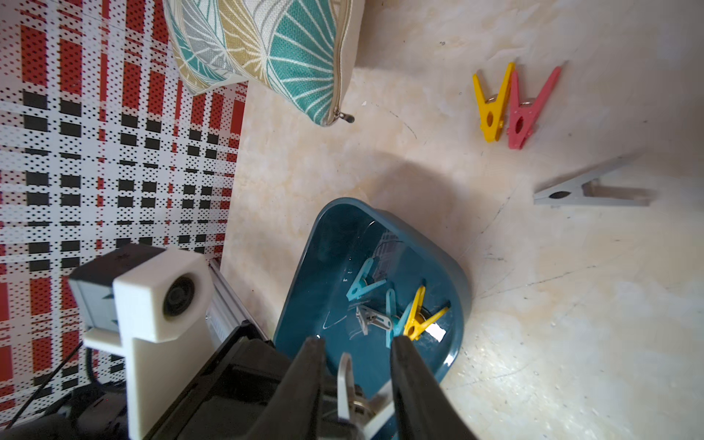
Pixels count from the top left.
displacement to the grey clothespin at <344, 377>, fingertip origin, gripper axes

0.4 in to the left, 1.0 in down and 0.4 in forward

